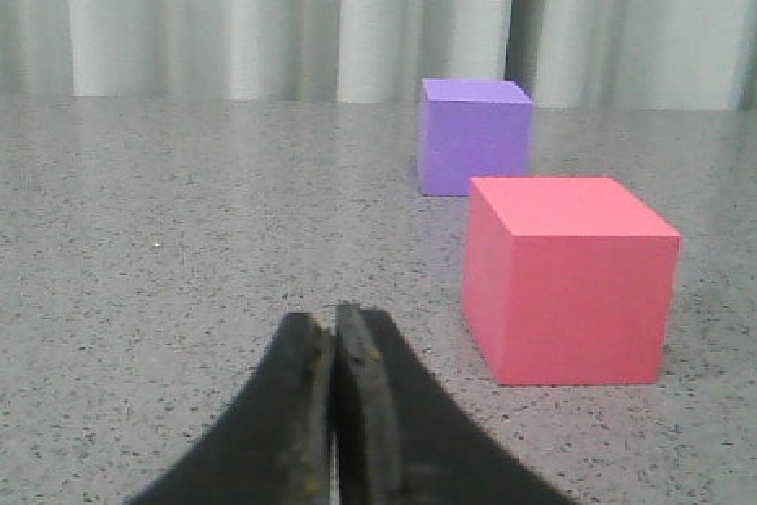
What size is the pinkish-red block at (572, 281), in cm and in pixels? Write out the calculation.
Actual size ≈ 8.1 cm
Edges: (464, 281), (673, 281)
Size in pixels = 673 − 464 = 209 px
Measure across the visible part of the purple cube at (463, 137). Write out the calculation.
Actual size ≈ 6.4 cm
Edges: (420, 137), (529, 137)
Size in pixels = 529 − 420 = 109 px
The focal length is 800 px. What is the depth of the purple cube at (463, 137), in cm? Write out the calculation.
Depth = focal length × actual size / size in pixels = 800 × 6.4 / 109 = 47.0 cm
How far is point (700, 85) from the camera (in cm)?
71.9
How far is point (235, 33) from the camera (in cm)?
69.3
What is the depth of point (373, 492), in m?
0.077
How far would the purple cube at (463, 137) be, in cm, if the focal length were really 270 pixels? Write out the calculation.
Depth = focal length × actual size / size in pixels = 270 × 6.4 / 109 = 15.9 cm
